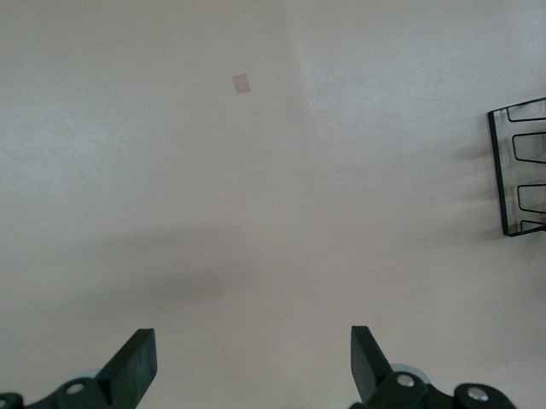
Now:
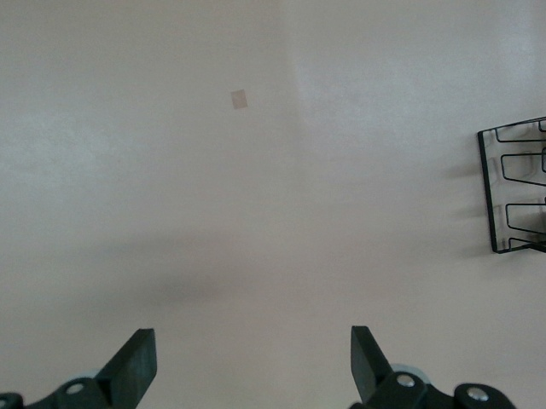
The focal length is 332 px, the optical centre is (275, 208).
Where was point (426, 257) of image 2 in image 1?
[436, 242]
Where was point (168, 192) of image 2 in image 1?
[171, 182]
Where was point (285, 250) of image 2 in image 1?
[292, 238]
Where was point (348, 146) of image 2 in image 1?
[354, 130]
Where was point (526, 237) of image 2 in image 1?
[539, 219]
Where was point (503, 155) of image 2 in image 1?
[515, 135]
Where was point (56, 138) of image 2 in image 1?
[55, 128]
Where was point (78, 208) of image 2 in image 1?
[80, 199]
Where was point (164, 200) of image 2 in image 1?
[167, 190]
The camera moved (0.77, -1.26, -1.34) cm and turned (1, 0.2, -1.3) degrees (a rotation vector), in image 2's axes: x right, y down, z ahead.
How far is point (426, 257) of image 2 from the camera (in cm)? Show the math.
Match in image 1: (436, 242)
Lens distortion: small
Corrected for the turn = (436, 242) rotated by (-1, -0.2, 1.3) degrees = (434, 251)
Disparity in x = 434 - 426 = 8 px, too small to triangulate
Depth ~ 60.3 cm
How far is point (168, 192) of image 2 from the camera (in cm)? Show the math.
Match in image 1: (171, 182)
Lens distortion: small
Corrected for the turn = (171, 182) rotated by (-1, -0.2, 1.3) degrees = (170, 185)
Disparity in y = 185 - 192 = -7 px, too small to triangulate
Depth ~ 57.9 cm
